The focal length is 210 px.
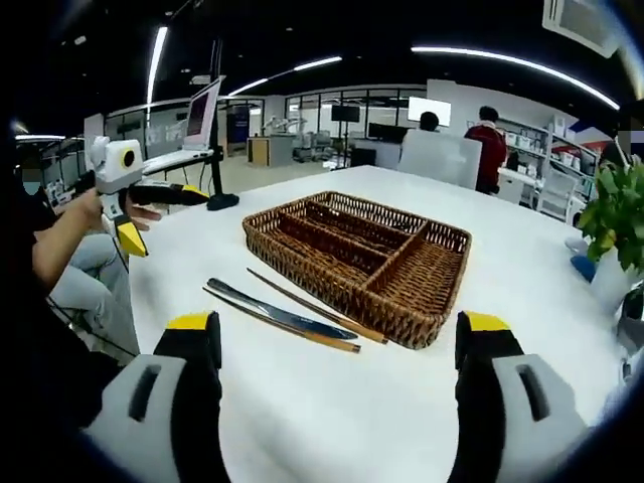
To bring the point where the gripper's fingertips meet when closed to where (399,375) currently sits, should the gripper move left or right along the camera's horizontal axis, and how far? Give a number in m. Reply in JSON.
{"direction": "right", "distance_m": 0.054}

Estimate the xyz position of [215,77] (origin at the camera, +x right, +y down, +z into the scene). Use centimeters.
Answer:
(-44.1, -56.3, 57.3)

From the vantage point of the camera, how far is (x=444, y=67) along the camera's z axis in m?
3.166

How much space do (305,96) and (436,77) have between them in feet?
12.226

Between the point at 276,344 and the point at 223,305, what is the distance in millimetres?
95

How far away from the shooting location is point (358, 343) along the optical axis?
20.4cm

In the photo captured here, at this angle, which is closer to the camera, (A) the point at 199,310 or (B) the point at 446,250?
(A) the point at 199,310

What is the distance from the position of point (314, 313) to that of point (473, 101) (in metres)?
5.085

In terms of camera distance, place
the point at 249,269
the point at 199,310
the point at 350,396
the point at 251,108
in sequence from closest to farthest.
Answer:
the point at 350,396, the point at 199,310, the point at 249,269, the point at 251,108

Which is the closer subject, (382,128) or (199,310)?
(199,310)

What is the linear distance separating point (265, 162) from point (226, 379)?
4783mm

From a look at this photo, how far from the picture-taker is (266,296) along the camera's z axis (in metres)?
0.267

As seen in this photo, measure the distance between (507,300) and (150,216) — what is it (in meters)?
0.594

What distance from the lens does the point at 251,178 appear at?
3.589 metres

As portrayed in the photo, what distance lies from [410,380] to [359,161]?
4265 mm

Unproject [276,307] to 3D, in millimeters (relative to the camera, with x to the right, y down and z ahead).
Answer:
(-70, 101, 247)

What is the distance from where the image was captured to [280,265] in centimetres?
31.1

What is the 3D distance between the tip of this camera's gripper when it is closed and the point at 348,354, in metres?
0.099

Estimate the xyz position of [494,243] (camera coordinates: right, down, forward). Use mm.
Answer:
(412, 42, 427)

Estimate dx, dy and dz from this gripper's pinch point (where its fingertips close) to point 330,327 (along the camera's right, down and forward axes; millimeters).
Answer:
(-13, 60, 96)

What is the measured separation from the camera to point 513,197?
1856 millimetres

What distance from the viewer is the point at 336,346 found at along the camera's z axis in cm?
19.8

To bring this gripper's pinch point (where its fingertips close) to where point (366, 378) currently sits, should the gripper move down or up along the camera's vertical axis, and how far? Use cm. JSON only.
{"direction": "down", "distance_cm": 8.9}

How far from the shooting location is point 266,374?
0.525ft

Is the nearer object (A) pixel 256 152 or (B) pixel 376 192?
(B) pixel 376 192

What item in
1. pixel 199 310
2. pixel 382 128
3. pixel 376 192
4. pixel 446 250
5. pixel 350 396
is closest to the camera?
pixel 350 396

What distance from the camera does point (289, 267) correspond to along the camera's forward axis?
294 millimetres
